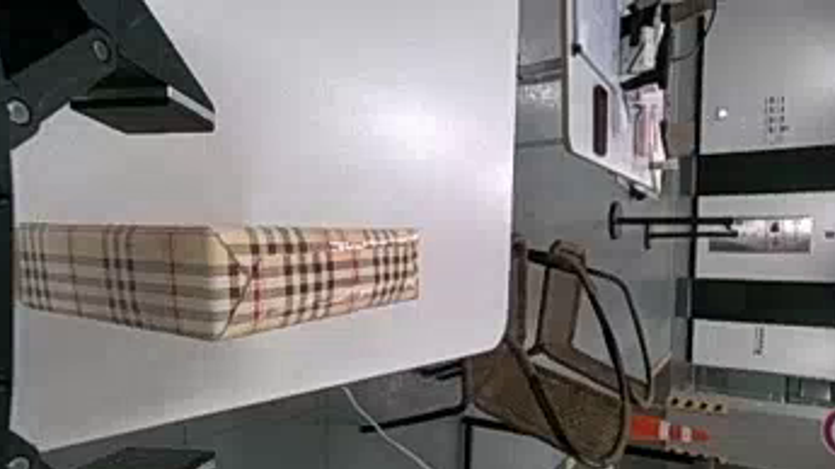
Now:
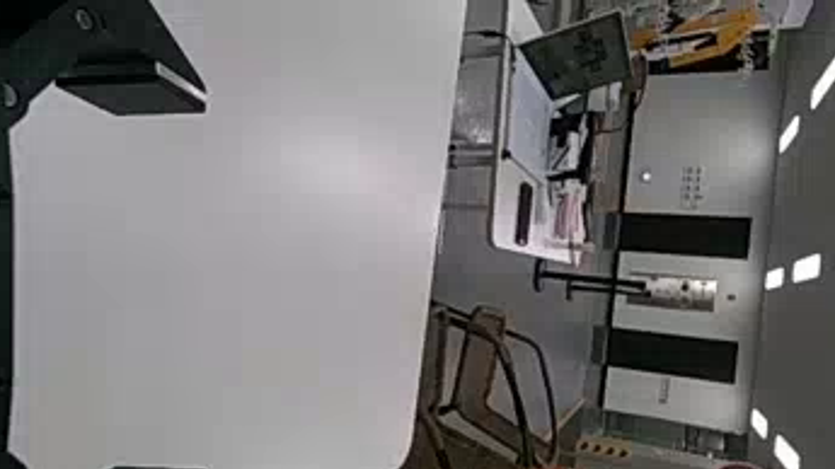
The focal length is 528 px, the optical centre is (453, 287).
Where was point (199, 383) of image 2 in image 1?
[270, 173]
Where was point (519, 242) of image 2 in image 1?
[597, 152]
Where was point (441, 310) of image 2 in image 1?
[521, 241]
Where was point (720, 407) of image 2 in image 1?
[824, 354]
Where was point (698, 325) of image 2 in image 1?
[793, 267]
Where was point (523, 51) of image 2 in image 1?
out of view
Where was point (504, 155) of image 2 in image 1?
[574, 51]
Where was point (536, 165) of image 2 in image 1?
[608, 69]
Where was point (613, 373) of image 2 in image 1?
[700, 326]
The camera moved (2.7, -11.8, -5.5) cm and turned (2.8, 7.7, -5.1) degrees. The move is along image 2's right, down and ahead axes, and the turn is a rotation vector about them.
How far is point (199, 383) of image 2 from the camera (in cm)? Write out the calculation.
Match in image 1: (270, 173)
Lens distortion: small
With the camera's turn undone = (270, 173) rotated by (-2.8, -7.7, 5.1) degrees = (199, 174)
Parallax in y = 174 - 383 = -209 px
Pixels from centre = 174 - 287 = -113 px
Depth = (focal length * move down - pixels from centre * move ahead) / parallax = (528 * (-11.8) - (-113) * (-5.5)) / (-209) = (-6230.4 - 621.5) / (-209) = -6851.9 / (-209) = 32.8 cm
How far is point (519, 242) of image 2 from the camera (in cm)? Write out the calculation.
Match in image 1: (597, 152)
Lens distortion: small
With the camera's turn undone = (597, 152) rotated by (-2.8, -7.7, 5.1) degrees = (532, 192)
Parallax in y = 192 - 242 = -50 px
Pixels from centre = 192 - 287 = -95 px
Depth = (focal length * move down - pixels from centre * move ahead) / parallax = (528 * (-11.8) - (-95) * (-5.5)) / (-50) = (-6230.4 - 522.5) / (-50) = -6752.9 / (-50) = 135.1 cm
